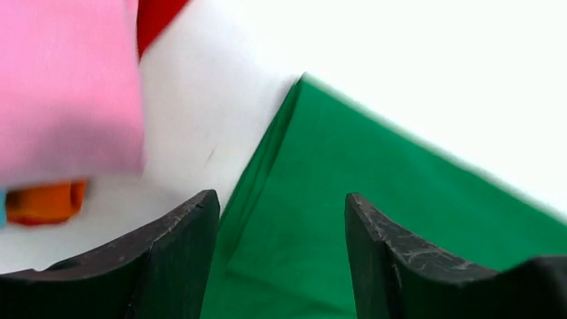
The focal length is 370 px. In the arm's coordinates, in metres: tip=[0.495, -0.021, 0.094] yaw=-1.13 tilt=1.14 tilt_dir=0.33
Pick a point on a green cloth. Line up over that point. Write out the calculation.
Green cloth: pixel (422, 212)
Where the gripper would land: (255, 217)
Offset right in the picture ≈ 0.109 m
Offset up in the picture ≈ 0.005 m
Picture right, in the arm's axes = (cos(yaw), sin(yaw)) = (cos(-1.13), sin(-1.13)) = (0.427, -0.904)
Picture up, in the arm's axes = (-sin(yaw), cos(yaw)) = (0.904, 0.427)
Move = offset right · picture right + offset up · picture up = 0.109 · (0.427, -0.904) + 0.005 · (0.904, 0.427) = (0.051, -0.096) m
New position = tip + move = (0.495, -0.021) + (0.051, -0.096) = (0.546, -0.117) m
Distance to move = √(0.051² + (-0.096)²) = 0.109 m
Lined up before moving (within 0.02 m)? 0.109 ≥ 0.02, so no
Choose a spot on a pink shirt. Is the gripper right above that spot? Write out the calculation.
Pink shirt: pixel (66, 53)
Where the gripper would land: (255, 217)
Offset right in the picture ≈ -0.083 m
Offset up in the picture ≈ 0.050 m
Picture right, in the arm's axes = (cos(yaw), sin(yaw)) = (cos(-1.13), sin(-1.13)) = (0.427, -0.904)
Picture up, in the arm's axes = (-sin(yaw), cos(yaw)) = (0.904, 0.427)
Move = offset right · picture right + offset up · picture up = -0.083 · (0.427, -0.904) + 0.050 · (0.904, 0.427) = (0.010, 0.096) m
New position = tip + move = (0.495, -0.021) + (0.010, 0.096) = (0.505, 0.075) m
Distance to move = √(0.010² + 0.096²) = 0.097 m
Lined up (within 0.02 m)? 0.097 ≥ 0.02, so no
